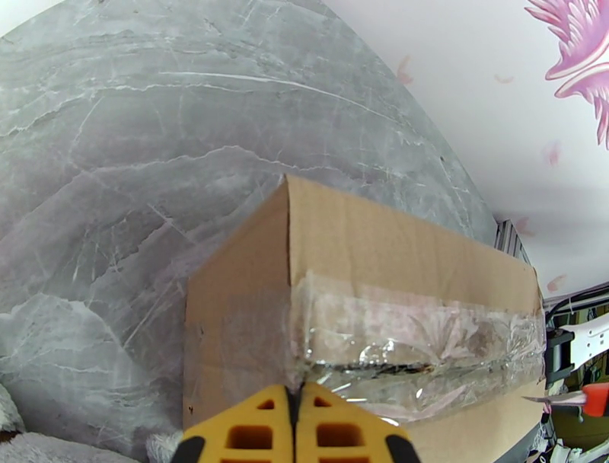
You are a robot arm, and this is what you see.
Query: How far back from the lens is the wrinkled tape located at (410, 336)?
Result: 11 centimetres
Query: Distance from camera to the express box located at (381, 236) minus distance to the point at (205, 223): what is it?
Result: -14 centimetres
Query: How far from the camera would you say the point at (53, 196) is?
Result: 19 centimetres
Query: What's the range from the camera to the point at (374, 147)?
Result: 38 centimetres
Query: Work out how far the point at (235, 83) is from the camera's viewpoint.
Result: 30 centimetres
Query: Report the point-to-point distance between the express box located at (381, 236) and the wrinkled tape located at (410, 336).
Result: 4 centimetres
